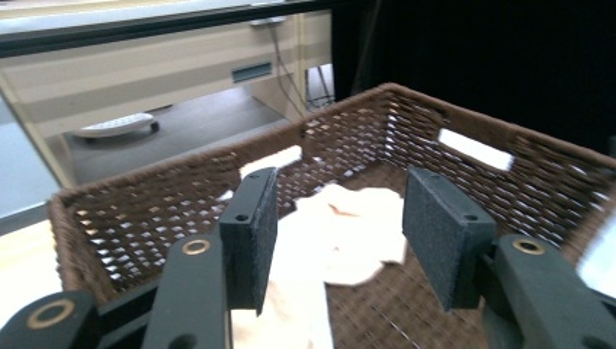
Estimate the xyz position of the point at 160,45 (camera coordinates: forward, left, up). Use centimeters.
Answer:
(127.0, 59.9, 52.2)

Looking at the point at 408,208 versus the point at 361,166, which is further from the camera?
the point at 361,166

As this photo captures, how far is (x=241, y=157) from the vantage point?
32.1 cm

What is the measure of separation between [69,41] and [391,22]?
125.4 cm

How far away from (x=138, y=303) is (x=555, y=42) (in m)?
1.343

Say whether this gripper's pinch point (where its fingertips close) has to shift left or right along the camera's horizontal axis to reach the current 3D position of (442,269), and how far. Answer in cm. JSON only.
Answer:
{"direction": "right", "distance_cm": 2.5}

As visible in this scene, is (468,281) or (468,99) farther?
(468,99)

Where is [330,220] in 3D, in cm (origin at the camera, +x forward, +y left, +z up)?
(34.8, -2.4, -5.0)

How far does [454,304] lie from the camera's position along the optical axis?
0.253 feet

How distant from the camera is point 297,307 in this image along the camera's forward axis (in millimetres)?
234

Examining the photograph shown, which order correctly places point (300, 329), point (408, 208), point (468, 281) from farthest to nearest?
point (300, 329)
point (408, 208)
point (468, 281)

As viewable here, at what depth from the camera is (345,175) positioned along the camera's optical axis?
430 millimetres

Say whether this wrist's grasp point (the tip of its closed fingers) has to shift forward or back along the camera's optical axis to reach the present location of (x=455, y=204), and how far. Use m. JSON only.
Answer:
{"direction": "back", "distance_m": 0.034}

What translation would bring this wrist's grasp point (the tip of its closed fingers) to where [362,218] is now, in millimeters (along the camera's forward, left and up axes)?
(233, -50, -41)

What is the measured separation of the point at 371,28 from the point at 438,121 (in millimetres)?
1201

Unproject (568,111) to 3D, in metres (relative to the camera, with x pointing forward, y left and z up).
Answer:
(1.034, -0.861, 0.210)

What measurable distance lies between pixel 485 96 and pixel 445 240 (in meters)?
1.417

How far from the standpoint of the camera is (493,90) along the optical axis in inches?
48.74

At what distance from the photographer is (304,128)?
0.356m

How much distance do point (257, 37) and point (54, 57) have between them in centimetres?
79.5

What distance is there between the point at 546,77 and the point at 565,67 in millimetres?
60

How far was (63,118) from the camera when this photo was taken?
3.920ft

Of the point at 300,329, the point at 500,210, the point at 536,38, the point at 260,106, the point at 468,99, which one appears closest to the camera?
the point at 300,329

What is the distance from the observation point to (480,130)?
0.337 m

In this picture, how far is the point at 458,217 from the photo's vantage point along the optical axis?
0.242 feet

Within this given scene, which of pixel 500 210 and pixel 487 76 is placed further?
pixel 487 76

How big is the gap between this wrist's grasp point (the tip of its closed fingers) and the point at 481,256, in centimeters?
5.3
